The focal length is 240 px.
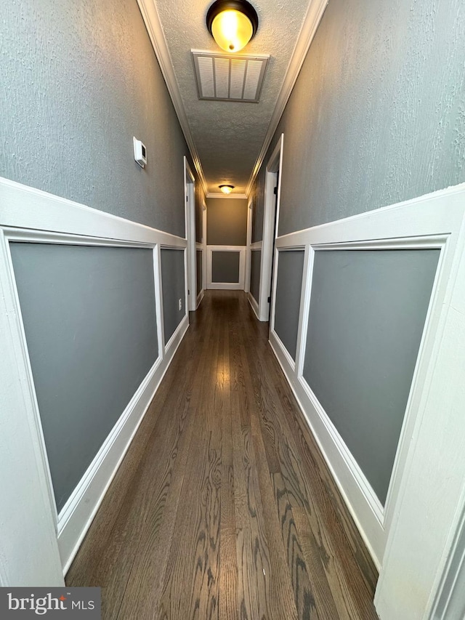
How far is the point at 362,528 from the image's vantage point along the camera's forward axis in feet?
2.61

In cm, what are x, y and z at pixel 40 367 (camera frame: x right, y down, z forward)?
(-51, 15, 62)

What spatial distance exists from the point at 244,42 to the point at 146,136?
0.78 metres

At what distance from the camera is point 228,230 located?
543 centimetres

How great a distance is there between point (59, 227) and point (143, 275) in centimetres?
75

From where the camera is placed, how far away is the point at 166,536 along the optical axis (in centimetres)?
79

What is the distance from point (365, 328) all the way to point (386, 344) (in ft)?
0.41

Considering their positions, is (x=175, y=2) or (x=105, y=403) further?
(x=175, y=2)

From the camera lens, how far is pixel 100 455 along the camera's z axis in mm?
917

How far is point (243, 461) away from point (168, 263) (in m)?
1.55

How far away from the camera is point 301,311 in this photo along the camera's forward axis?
1.50 metres

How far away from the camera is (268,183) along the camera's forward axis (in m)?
2.85

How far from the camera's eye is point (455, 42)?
516mm

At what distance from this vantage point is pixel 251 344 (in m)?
2.48

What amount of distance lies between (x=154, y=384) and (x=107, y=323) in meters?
0.74

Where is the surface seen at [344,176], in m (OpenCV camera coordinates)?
(0.48, -0.57, 1.00)

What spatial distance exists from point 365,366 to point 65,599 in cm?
107

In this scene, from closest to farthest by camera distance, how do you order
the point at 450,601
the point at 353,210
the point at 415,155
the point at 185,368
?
the point at 450,601, the point at 415,155, the point at 353,210, the point at 185,368

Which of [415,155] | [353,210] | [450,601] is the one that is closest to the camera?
[450,601]

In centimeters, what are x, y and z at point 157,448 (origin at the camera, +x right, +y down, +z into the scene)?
(-37, 68, 115)

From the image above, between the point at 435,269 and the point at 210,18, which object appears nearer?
the point at 435,269

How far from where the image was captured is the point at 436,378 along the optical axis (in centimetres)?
47

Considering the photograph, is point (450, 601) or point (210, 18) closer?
point (450, 601)
